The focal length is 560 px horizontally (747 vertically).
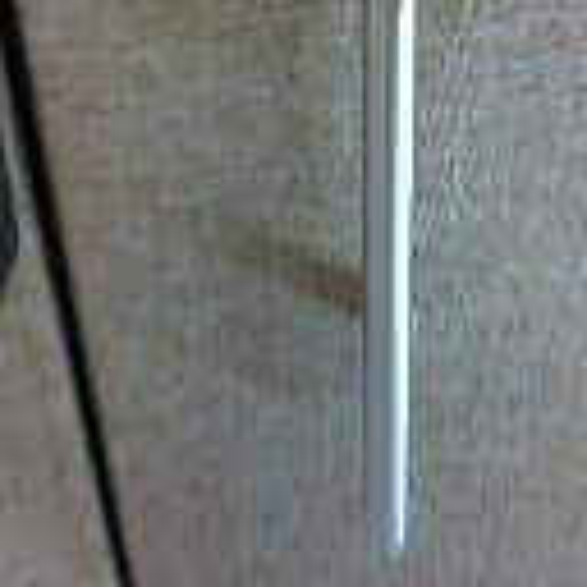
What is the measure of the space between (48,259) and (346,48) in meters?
0.098

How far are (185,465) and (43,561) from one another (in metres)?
0.072

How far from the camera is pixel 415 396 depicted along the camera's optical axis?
0.559 feet

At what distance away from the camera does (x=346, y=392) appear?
0.565 ft

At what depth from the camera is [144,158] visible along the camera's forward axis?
0.152 metres

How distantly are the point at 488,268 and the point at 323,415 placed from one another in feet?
0.195

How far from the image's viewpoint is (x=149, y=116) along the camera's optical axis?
0.147 m

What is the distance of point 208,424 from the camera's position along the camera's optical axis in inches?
7.17

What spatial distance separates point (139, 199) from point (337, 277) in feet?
0.186

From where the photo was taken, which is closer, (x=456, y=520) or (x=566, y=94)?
(x=566, y=94)

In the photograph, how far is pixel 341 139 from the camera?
0.473 feet

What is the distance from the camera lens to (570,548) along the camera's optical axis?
0.187 meters

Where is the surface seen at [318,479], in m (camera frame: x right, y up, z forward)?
(0.008, -0.046, 0.186)

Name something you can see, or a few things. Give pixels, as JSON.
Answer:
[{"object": "thin silver bar handle", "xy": [392, 277]}]

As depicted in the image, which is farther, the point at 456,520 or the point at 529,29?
the point at 456,520

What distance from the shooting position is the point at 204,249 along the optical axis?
16.0cm

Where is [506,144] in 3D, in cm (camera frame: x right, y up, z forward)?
(5.2, 2.7, 14.1)
